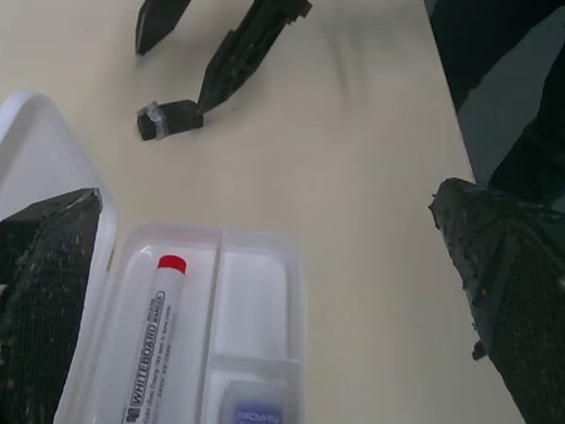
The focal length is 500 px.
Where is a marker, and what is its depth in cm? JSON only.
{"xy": [142, 409], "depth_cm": 19.6}
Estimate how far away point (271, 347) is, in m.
0.215
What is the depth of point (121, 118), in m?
0.317
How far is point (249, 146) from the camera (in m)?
0.300
